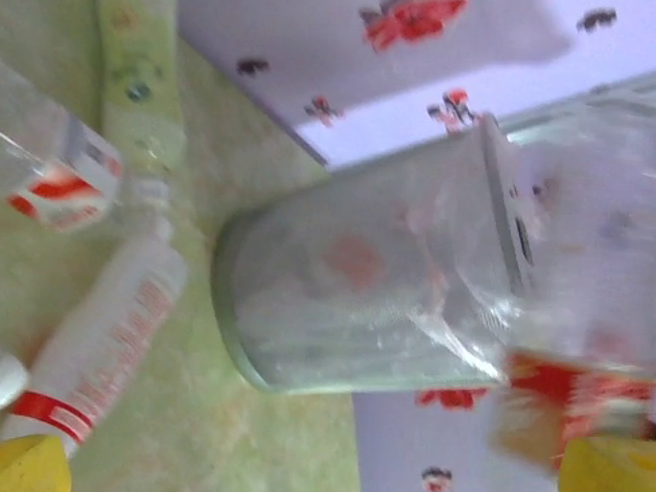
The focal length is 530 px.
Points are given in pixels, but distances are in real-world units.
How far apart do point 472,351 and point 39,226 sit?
0.331m

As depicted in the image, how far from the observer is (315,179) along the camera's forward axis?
0.821 m

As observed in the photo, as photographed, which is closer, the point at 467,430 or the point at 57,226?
the point at 57,226

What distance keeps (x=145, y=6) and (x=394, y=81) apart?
0.372m

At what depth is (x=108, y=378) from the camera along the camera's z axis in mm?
311

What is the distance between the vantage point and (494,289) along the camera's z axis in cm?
38.9

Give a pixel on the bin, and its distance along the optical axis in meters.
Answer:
(347, 292), 0.461 meters

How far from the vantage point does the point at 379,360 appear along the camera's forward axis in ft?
1.531

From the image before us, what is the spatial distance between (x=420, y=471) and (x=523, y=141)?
0.514 metres

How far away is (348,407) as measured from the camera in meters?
0.754

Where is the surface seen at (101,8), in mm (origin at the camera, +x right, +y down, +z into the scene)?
(-186, -195, 431)

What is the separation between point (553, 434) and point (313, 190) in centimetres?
35.7

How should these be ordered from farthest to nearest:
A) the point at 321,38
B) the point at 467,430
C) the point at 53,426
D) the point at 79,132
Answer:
the point at 467,430 → the point at 321,38 → the point at 79,132 → the point at 53,426

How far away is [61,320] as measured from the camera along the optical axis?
13.79 inches

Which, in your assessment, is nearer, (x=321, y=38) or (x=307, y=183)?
(x=321, y=38)

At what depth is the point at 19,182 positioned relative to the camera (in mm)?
296

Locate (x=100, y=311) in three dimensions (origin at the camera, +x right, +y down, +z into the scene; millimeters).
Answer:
(-144, 41, 327)

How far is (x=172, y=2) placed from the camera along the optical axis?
450 mm
